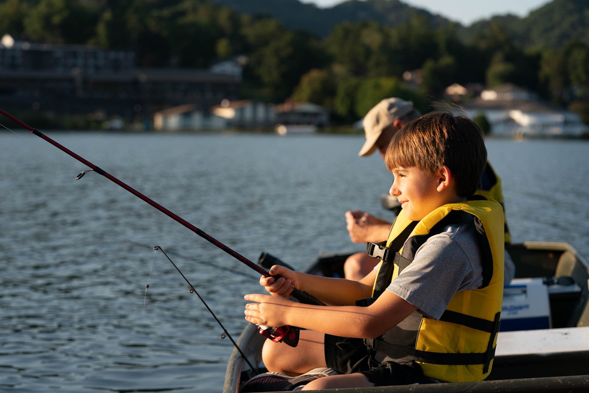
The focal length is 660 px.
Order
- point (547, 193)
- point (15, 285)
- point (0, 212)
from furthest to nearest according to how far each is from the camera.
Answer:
point (547, 193), point (0, 212), point (15, 285)

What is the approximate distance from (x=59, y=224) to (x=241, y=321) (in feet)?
23.3

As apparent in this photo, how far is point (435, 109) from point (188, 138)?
6728 centimetres

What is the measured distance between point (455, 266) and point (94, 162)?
2672 cm

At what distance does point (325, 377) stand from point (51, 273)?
21.6 ft

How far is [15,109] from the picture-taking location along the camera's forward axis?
78.1m

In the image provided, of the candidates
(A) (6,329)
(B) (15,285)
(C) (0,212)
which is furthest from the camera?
(C) (0,212)

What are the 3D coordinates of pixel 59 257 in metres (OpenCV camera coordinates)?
(-3.26, 0.85, 9.16)

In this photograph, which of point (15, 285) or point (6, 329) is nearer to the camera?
point (6, 329)

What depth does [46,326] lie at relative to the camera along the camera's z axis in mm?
5994

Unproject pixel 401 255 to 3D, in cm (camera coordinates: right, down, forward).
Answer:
(38, 21, 233)

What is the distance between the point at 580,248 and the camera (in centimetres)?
1151

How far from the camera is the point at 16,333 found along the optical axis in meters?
5.74

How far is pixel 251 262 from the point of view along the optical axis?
2.69 m

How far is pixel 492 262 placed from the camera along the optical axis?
216 centimetres

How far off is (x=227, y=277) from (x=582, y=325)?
4.49 metres

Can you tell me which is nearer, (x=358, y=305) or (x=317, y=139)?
(x=358, y=305)

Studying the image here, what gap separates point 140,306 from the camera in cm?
673

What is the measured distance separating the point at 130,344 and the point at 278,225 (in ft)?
24.1

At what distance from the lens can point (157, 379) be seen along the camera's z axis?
4.79 m

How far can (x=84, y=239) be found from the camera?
10.7 m

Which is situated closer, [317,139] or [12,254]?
[12,254]

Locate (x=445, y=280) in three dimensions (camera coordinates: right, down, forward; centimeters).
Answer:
(48, 27, 210)
